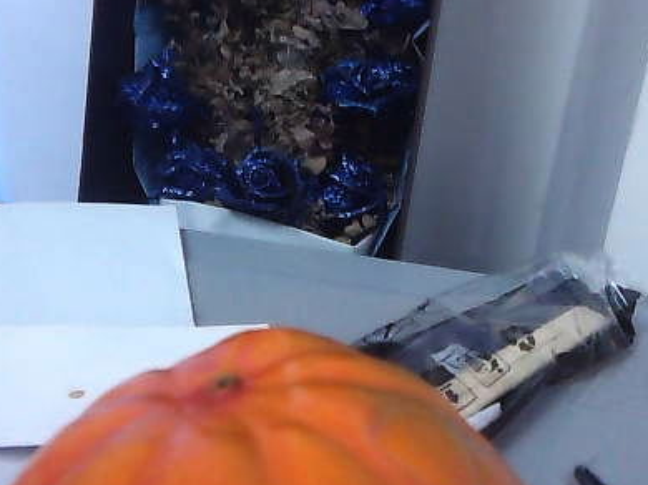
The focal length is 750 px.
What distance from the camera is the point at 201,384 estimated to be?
0.097 metres

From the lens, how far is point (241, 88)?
0.486m

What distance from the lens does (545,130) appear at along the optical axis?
1.920 ft

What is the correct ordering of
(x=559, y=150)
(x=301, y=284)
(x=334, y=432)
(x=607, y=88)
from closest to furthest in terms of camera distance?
(x=334, y=432), (x=301, y=284), (x=607, y=88), (x=559, y=150)

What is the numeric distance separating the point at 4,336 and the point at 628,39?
0.367 m

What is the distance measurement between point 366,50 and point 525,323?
0.897 ft

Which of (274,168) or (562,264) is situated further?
(274,168)

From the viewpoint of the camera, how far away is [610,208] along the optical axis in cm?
42.5

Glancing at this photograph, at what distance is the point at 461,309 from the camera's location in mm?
264

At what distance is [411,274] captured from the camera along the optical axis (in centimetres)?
29.6

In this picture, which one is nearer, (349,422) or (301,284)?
(349,422)

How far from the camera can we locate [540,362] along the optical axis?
0.232 metres

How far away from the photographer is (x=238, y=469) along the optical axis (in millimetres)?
80

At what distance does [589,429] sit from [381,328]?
7.0 centimetres

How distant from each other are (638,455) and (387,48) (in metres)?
0.322

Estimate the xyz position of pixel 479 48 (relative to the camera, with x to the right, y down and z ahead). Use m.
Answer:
(0.120, -0.150, 0.573)

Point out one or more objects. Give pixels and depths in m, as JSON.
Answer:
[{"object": "orange", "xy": [270, 469], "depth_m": 0.080}]

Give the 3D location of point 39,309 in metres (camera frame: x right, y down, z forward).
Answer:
(-0.087, 0.020, 0.237)
